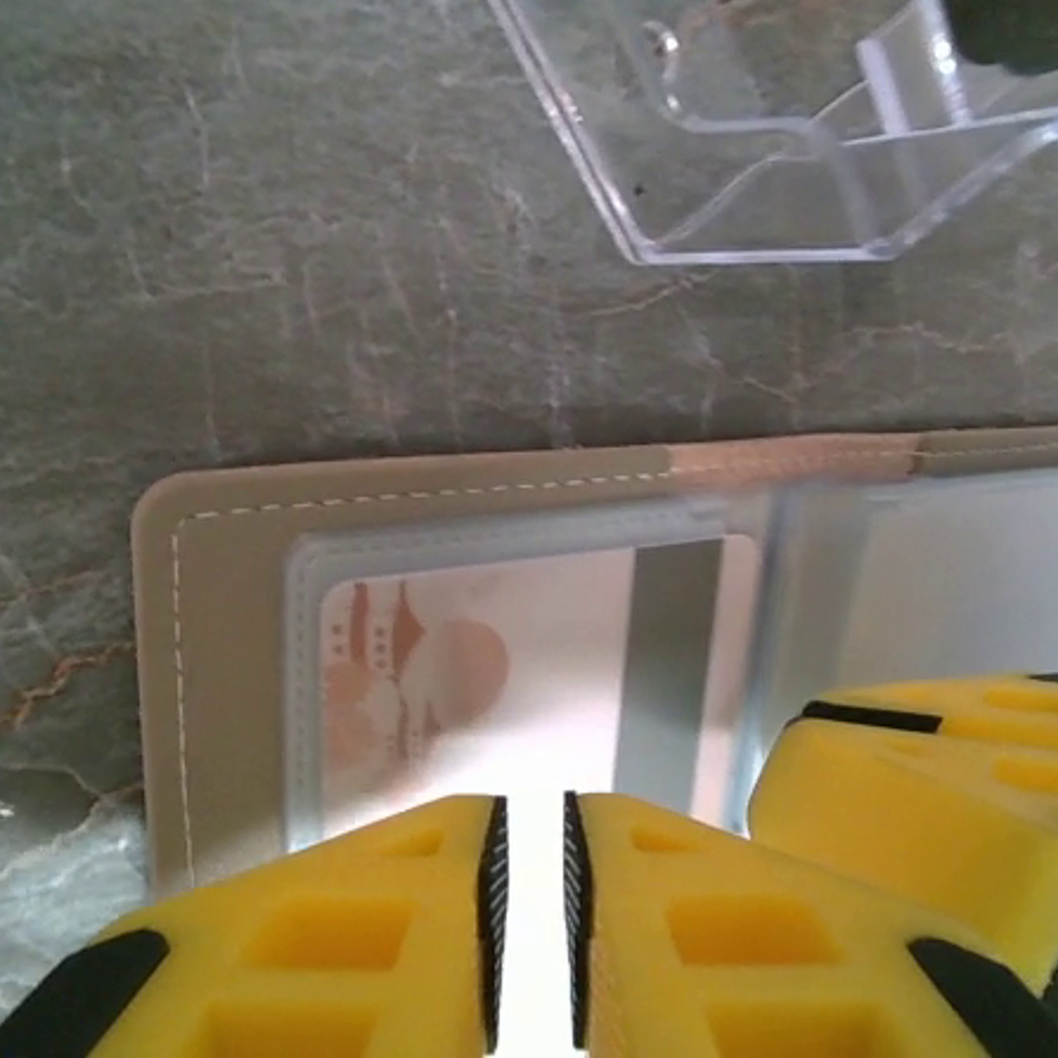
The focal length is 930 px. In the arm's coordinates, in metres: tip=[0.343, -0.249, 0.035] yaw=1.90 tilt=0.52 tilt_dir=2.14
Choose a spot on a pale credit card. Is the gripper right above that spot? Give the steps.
Pale credit card: at (465, 680)
Spot straight below the gripper: (472, 761)
Error right in the image ≈ 0.000 m
Error up in the image ≈ 0.010 m
Image right, in the arm's axes = (cos(yaw), sin(yaw)) = (cos(1.90), sin(1.90)) = (-0.323, 0.946)
Image up, in the arm's axes = (-sin(yaw), cos(yaw)) = (-0.946, -0.323)
Move = error right × image right + error up × image up = 0.000 × (-0.323, 0.946) + 0.010 × (-0.946, -0.323) = (-0.009, -0.003) m
New position = tip + move = (0.343, -0.249) + (-0.009, -0.003) = (0.334, -0.252) m
Length of the move = √((-0.009)² + (-0.003)²) = 0.009 m
Lined up (within 0.02 m)? 0.009 < 0.02, so yes
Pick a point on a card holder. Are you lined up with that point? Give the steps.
Card holder: at (228, 609)
Spot straight below the gripper: (472, 761)
Error right in the image ≈ -0.023 m
Error up in the image ≈ 0.023 m
Image right, in the arm's axes = (cos(yaw), sin(yaw)) = (cos(1.90), sin(1.90)) = (-0.323, 0.946)
Image up, in the arm's axes = (-sin(yaw), cos(yaw)) = (-0.946, -0.323)
Move = error right × image right + error up × image up = -0.023 × (-0.323, 0.946) + 0.023 × (-0.946, -0.323) = (-0.014, -0.029) m
New position = tip + move = (0.343, -0.249) + (-0.014, -0.029) = (0.329, -0.278) m
Length of the move = √((-0.014)² + (-0.029)²) = 0.032 m
Lined up (within 0.02 m)? 0.032 ≥ 0.02, so no
